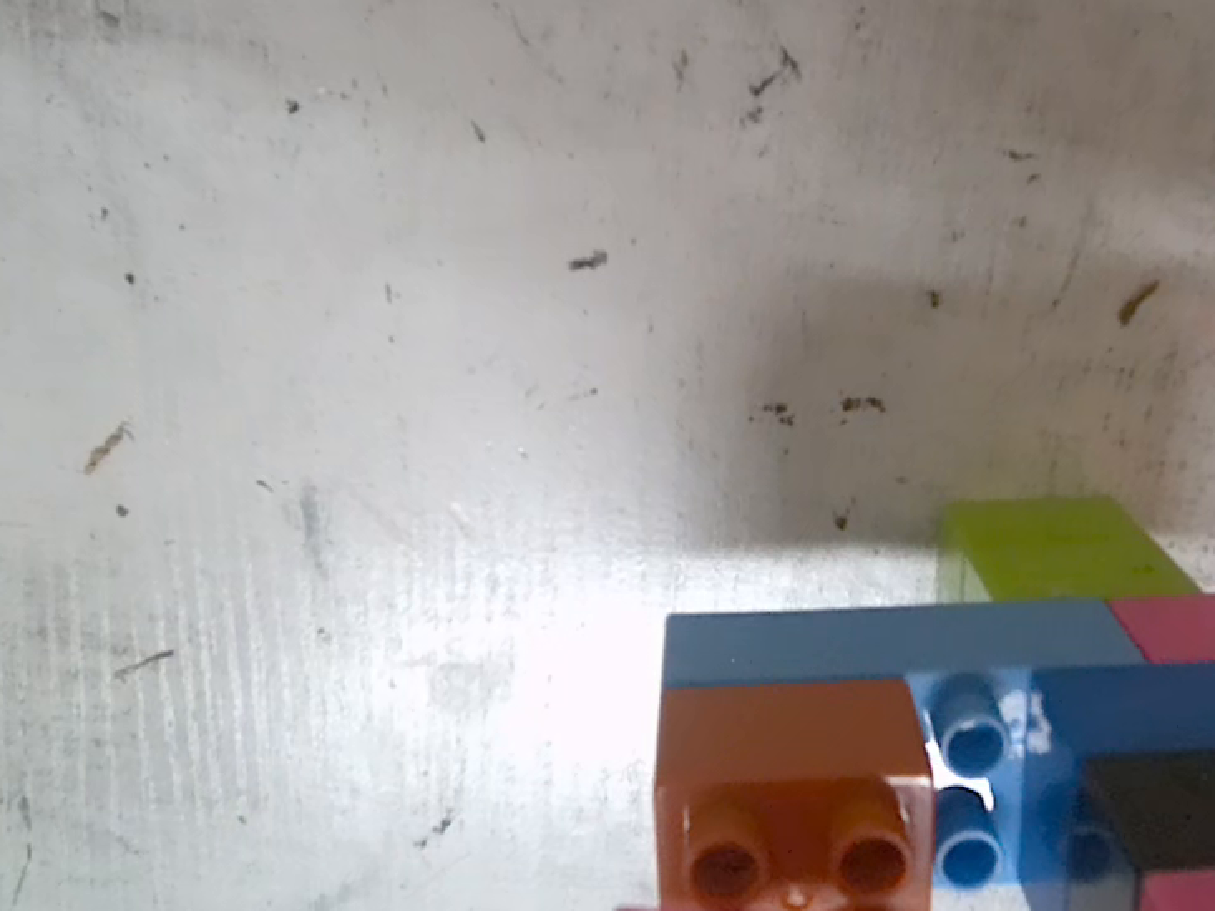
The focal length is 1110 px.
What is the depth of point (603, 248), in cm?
17.9
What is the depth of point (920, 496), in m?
0.196
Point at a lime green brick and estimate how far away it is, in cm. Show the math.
Location: (1066, 546)
Endpoints: (942, 551), (1159, 546)
Size in the image = √((1159 − 942)² + (551 − 546)²) = 217 px
Physical size ≈ 3.5 cm
Depth = focal length × physical size / size in the image = 1110 × 3.5 / 217 = 17.9 cm
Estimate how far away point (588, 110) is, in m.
0.172
